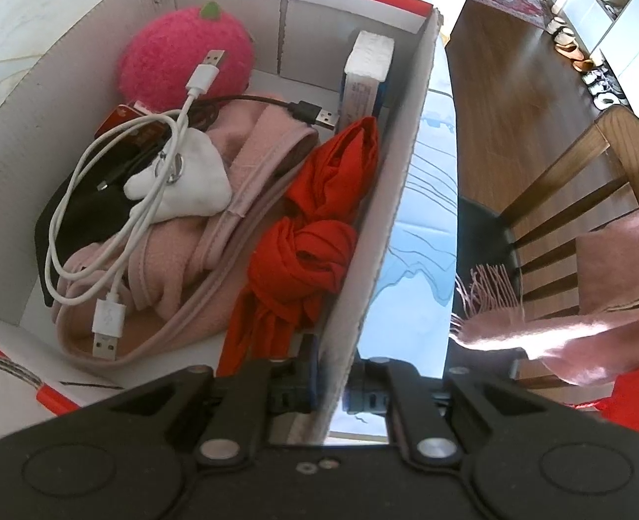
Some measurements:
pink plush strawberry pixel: x=179, y=52
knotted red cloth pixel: x=308, y=245
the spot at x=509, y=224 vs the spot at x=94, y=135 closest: the spot at x=94, y=135
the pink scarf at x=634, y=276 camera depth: 33 cm
